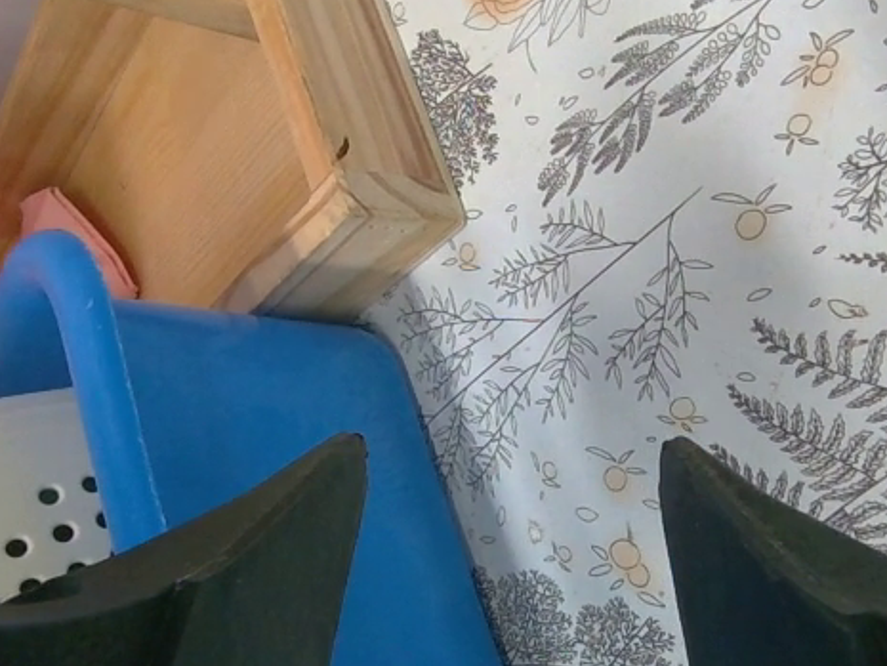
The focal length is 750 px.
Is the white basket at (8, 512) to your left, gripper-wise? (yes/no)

Yes.

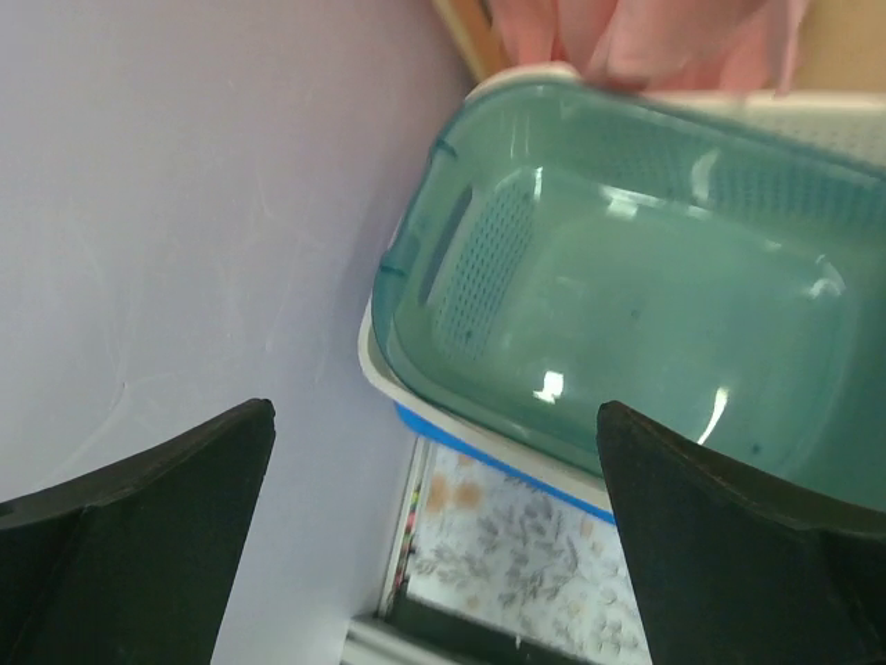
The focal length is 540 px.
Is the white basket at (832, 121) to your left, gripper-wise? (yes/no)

No.

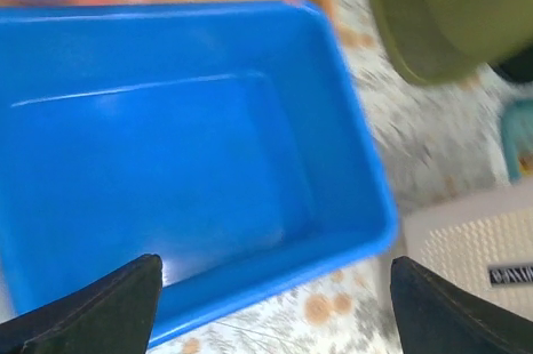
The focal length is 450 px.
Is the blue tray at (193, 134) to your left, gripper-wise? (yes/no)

Yes.

